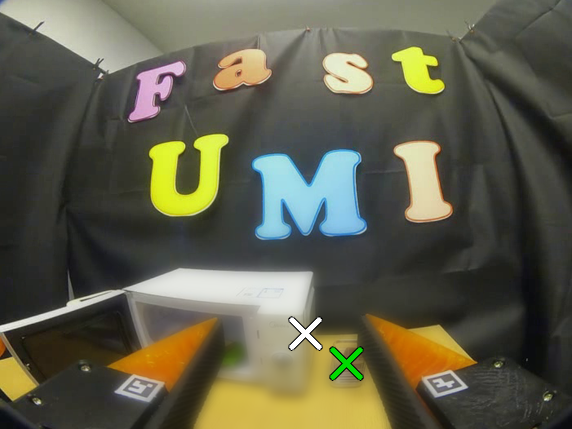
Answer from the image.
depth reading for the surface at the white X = 0.43 metres
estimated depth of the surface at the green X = 0.44 metres
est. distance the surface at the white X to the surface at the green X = 0.13 metres
